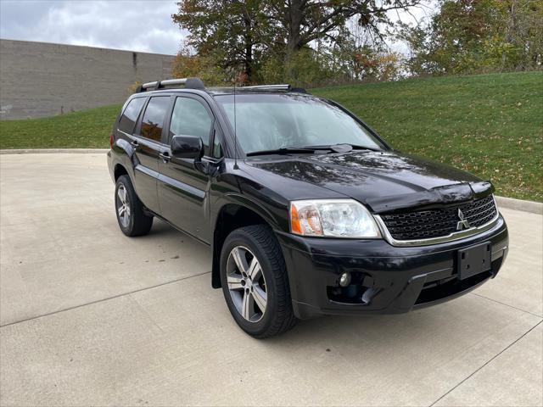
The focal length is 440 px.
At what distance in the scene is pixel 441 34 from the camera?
1983 centimetres

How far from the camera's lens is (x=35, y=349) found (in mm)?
2834

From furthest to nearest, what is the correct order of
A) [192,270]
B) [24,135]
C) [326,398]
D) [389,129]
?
[24,135], [389,129], [192,270], [326,398]

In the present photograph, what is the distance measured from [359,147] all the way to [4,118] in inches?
1272

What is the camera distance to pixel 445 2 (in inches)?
685

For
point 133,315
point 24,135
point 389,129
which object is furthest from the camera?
point 24,135

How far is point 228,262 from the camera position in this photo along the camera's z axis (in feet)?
10.1

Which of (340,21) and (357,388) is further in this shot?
(340,21)

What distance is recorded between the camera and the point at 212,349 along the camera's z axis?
283 cm

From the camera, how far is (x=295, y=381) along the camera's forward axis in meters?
2.52

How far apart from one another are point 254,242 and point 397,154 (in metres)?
1.55

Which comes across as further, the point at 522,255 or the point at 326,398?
the point at 522,255

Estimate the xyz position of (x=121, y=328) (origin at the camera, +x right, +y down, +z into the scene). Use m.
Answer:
(-1.06, 0.89, 3.10)

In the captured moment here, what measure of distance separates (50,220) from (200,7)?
1843cm

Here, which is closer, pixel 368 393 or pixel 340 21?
pixel 368 393

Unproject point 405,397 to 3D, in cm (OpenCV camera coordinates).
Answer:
(73, 106, 239)

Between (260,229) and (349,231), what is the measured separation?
0.64 m

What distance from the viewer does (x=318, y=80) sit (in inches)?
686

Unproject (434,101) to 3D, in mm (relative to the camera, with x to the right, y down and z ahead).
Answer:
(4843, -3031, 12961)

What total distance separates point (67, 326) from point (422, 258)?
2475 millimetres

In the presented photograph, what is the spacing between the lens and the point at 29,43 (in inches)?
1158

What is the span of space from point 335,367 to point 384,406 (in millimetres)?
407

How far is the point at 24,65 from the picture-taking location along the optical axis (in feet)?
96.6
